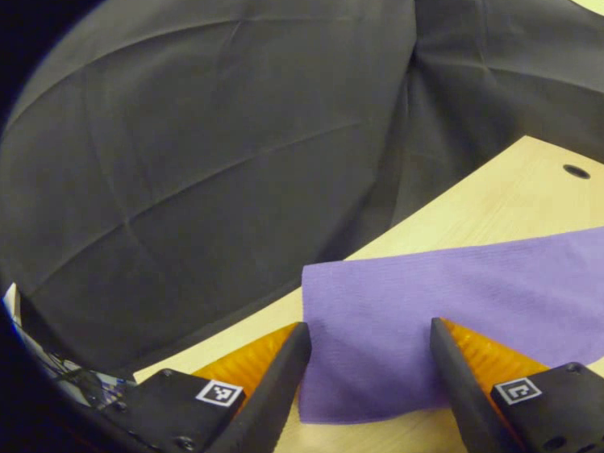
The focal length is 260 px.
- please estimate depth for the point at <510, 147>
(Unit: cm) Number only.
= 39.6
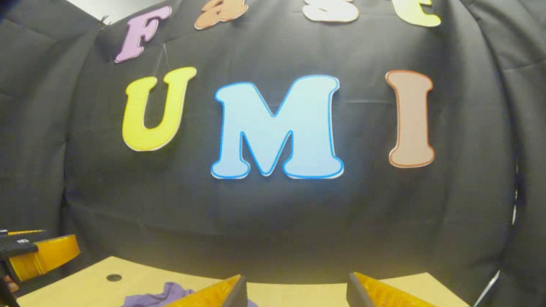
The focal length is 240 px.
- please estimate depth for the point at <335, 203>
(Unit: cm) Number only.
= 54.5
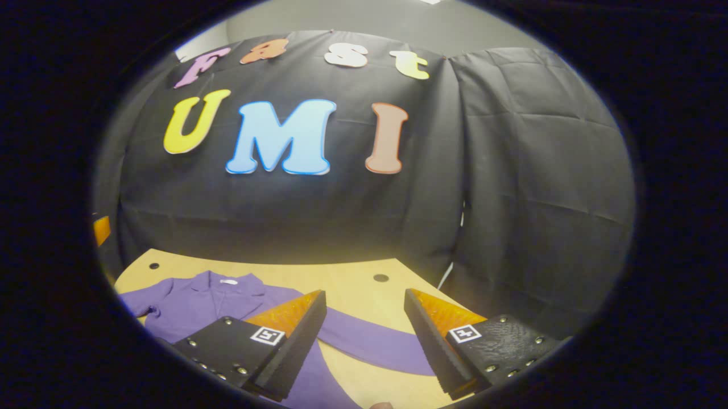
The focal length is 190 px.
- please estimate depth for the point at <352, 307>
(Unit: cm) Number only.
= 39.0
